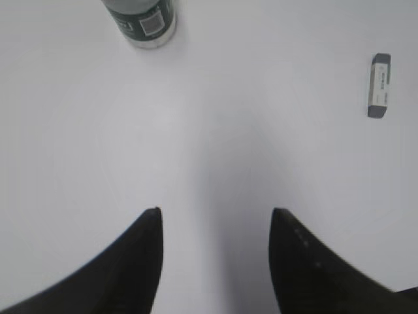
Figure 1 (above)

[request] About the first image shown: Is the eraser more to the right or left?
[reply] right
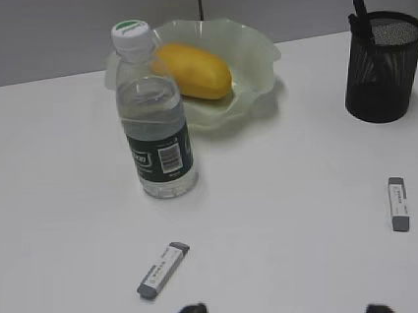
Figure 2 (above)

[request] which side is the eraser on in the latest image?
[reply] right
